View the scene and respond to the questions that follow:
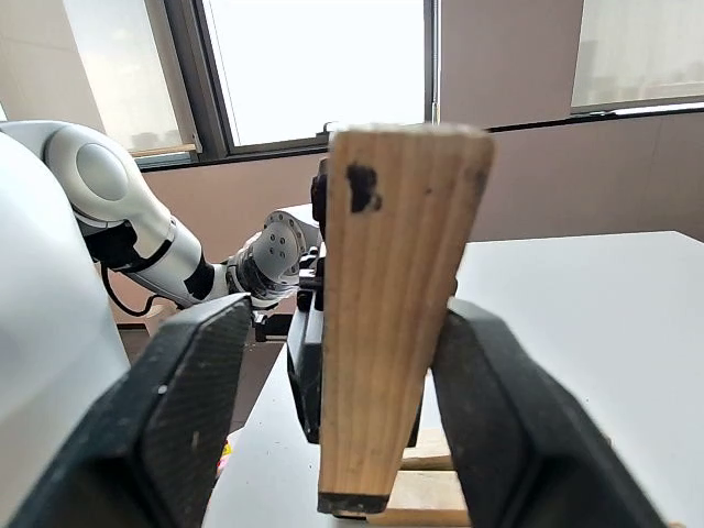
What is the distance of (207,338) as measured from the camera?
73mm

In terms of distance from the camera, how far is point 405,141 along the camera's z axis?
63 mm

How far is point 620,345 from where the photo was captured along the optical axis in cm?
40.2

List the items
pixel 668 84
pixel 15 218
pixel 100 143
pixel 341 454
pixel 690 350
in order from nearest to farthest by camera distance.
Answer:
1. pixel 341 454
2. pixel 15 218
3. pixel 100 143
4. pixel 690 350
5. pixel 668 84

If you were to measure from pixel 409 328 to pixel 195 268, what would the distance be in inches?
12.99

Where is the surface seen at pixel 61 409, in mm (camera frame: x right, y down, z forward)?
(-189, 84, 219)

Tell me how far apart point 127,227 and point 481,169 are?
322 mm

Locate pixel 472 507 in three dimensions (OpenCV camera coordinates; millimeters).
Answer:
(26, 46, 69)

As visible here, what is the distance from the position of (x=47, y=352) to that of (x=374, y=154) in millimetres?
253

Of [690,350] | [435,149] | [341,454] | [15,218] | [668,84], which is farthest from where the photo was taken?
[668,84]

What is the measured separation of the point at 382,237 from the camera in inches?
2.82

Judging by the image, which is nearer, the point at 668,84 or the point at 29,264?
the point at 29,264

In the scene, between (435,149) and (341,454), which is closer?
(435,149)

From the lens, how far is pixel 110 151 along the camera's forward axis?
280 millimetres

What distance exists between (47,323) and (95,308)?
0.04 meters

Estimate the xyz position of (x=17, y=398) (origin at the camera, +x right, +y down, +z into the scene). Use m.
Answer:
(-0.193, 0.068, 0.193)

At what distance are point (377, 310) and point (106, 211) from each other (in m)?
0.29

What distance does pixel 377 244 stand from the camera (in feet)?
0.24

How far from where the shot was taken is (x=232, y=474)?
1.045ft

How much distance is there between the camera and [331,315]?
0.273 ft

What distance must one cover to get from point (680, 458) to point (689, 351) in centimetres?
17.2

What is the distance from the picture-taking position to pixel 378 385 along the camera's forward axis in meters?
0.10
